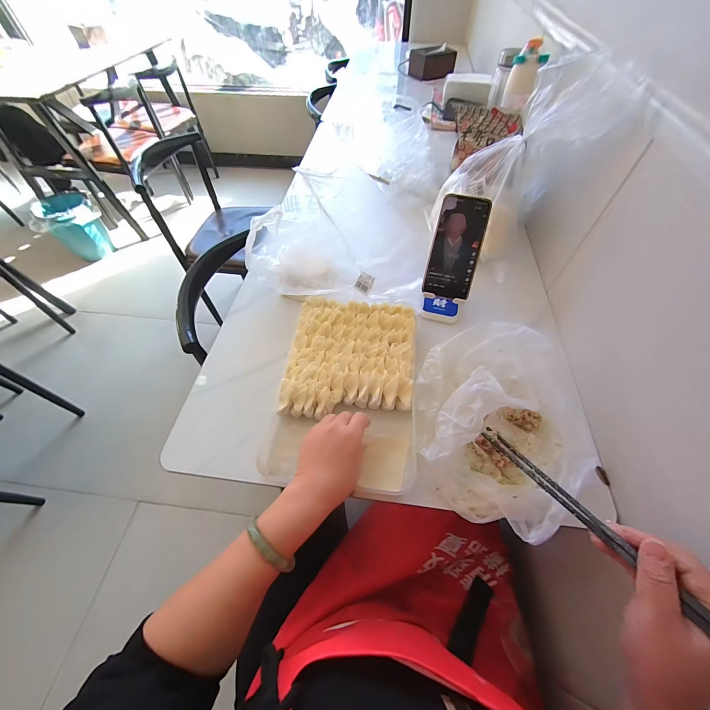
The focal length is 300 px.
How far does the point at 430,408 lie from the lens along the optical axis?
0.421 metres

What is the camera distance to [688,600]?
21.8cm

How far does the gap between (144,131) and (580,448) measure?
97.34 inches

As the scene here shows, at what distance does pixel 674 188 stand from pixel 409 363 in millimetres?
359

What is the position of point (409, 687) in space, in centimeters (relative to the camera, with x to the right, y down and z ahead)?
(3.8, 22.9, 20.6)

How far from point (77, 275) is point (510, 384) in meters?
1.946

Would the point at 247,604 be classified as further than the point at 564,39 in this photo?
No

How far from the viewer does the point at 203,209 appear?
6.535ft

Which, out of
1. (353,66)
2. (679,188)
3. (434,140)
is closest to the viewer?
(679,188)

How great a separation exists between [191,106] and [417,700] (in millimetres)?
2580

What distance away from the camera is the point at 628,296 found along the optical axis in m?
0.395

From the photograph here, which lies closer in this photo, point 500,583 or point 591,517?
point 591,517

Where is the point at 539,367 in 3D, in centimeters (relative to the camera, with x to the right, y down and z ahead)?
(25.1, 1.7, 40.7)

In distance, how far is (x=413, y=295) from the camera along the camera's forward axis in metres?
0.547

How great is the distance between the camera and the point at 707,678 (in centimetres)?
20.3

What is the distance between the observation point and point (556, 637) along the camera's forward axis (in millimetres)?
455

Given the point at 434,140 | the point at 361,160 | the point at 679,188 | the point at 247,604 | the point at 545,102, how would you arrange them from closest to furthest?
1. the point at 247,604
2. the point at 679,188
3. the point at 545,102
4. the point at 434,140
5. the point at 361,160

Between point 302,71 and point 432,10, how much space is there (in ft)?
3.150

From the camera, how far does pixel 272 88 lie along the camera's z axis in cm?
202.2

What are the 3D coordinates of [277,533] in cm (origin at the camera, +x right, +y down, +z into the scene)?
(-7.3, 16.9, 28.4)

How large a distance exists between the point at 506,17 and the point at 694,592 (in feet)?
4.729

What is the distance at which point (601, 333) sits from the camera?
0.438 metres

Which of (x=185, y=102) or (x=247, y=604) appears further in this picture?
(x=185, y=102)
